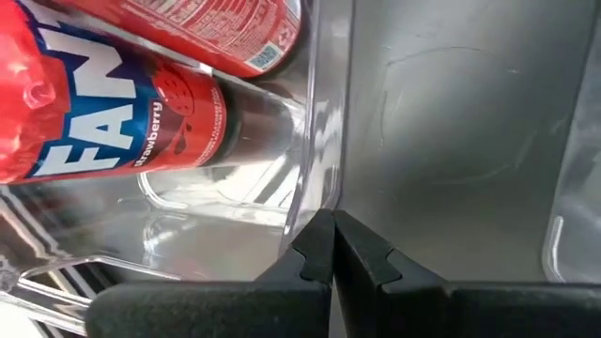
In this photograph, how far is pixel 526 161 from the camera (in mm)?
148

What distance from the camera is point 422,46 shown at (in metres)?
0.159

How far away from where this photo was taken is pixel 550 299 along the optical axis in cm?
3.5

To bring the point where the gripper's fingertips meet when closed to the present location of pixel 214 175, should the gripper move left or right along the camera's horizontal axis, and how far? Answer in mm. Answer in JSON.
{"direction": "left", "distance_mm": 67}

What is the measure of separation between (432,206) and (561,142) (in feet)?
0.214

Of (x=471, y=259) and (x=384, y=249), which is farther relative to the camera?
(x=471, y=259)

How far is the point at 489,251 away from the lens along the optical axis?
0.513 ft

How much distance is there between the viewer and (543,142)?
145mm

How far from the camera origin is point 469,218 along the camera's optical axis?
158 mm

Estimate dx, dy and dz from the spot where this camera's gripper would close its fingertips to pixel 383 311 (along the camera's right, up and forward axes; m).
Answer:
(0.005, -0.007, -0.053)

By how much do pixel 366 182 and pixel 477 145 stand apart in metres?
0.060

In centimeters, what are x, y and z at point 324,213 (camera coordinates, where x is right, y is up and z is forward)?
(0.7, -1.4, 10.0)

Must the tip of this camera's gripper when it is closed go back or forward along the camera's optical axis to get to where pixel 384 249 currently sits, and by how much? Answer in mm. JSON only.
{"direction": "back", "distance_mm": 35}

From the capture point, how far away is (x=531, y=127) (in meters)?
0.146

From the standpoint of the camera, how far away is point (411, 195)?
166 millimetres

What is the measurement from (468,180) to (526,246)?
1.68 inches

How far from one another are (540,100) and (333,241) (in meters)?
0.134

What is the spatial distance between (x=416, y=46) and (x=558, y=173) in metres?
0.093

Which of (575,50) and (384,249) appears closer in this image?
(384,249)

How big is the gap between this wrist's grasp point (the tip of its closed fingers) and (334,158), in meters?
0.073

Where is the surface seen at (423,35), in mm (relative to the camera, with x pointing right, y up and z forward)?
(62, 72, 158)

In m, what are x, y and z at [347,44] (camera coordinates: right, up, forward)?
(0.025, 0.071, 0.169)

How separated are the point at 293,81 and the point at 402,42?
0.063m

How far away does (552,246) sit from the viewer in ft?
0.485
